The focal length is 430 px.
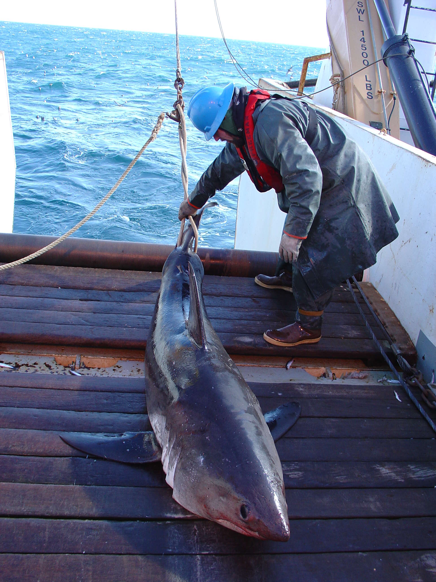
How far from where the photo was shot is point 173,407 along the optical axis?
90.0 inches

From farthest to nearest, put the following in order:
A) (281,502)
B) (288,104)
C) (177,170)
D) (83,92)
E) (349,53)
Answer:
(83,92) > (177,170) > (349,53) > (288,104) > (281,502)

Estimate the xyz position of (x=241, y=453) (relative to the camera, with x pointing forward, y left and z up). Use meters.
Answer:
(1.94, -0.11, -0.74)

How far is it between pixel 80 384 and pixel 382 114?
6.28 metres

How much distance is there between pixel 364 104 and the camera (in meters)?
6.77

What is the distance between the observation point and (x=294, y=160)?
273 centimetres

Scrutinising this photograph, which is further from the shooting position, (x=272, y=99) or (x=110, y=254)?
(x=110, y=254)

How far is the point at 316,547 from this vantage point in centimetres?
204

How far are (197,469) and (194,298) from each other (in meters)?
1.00

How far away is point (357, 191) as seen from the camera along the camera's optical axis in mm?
3119

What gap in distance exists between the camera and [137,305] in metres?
3.88

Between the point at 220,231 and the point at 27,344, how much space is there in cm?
1036

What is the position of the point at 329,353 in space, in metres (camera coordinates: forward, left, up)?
(3.54, -0.92, -0.52)

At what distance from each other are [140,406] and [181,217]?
1936 mm

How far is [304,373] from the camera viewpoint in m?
3.38

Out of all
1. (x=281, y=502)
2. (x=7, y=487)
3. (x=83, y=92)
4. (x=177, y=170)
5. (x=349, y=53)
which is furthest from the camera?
(x=83, y=92)

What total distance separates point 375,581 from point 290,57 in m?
77.4

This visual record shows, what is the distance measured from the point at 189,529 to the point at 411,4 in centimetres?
907

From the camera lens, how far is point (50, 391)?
9.29 ft

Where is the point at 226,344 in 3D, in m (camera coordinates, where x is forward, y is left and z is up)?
(3.45, -0.07, -0.43)

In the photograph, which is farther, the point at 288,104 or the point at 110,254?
the point at 110,254

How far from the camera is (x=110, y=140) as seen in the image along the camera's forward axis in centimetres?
1873

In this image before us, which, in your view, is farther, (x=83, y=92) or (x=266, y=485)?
(x=83, y=92)
